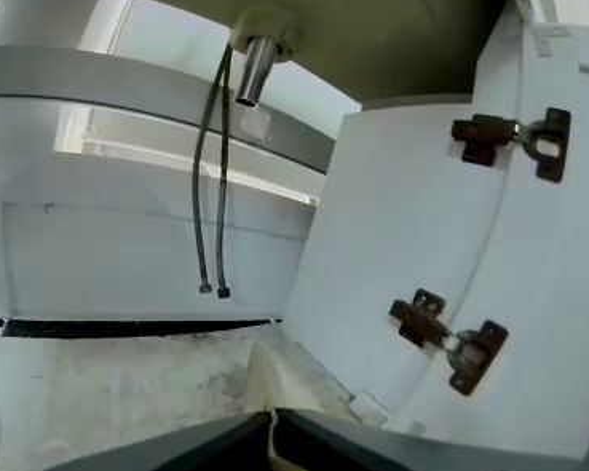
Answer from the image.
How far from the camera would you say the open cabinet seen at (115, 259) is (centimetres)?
38.8 centimetres.

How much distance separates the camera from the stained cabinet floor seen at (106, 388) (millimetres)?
145 millimetres.

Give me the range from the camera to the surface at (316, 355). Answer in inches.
11.8 inches.

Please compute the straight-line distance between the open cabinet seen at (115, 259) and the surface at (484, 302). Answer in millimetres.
538 millimetres.

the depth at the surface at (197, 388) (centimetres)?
18.6 centimetres.

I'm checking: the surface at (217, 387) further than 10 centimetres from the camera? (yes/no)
Yes.

